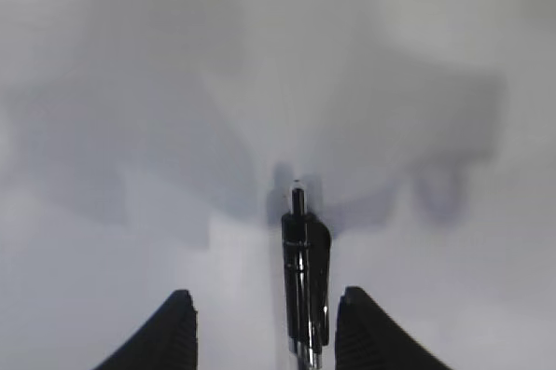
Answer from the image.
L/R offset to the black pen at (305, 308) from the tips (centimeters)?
Right: 1.4 cm
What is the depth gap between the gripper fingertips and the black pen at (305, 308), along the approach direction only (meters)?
0.025 m
